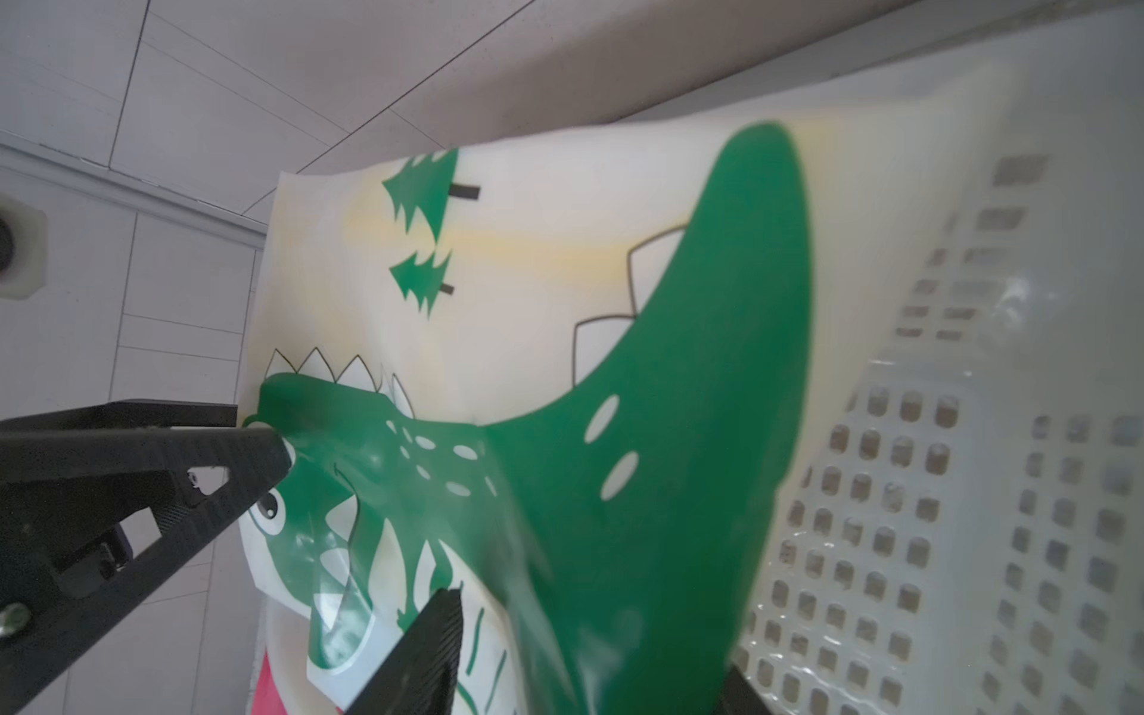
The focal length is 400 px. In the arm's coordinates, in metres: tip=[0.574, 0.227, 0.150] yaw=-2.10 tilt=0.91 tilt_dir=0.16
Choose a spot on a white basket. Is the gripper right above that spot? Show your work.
White basket: at (951, 587)
Spot straight below the gripper: (727, 530)
Offset right in the picture ≈ 0.075 m
Offset up in the picture ≈ -0.009 m
Picture right, in the arm's axes = (cos(yaw), sin(yaw)) = (cos(-2.10), sin(-2.10)) = (-0.505, -0.863)
Picture up, in the arm's axes = (-sin(yaw), cos(yaw)) = (0.863, -0.505)
Move = offset right × picture right + offset up × picture up = 0.075 × (-0.505, -0.863) + (-0.009) × (0.863, -0.505) = (-0.046, -0.060) m
Goal = tip + move = (0.574, 0.227) + (-0.046, -0.060) = (0.528, 0.167) m
Length of the move = √((-0.046)² + (-0.060)²) = 0.076 m
Lined up (within 0.02 m)? 0.076 ≥ 0.02, so no
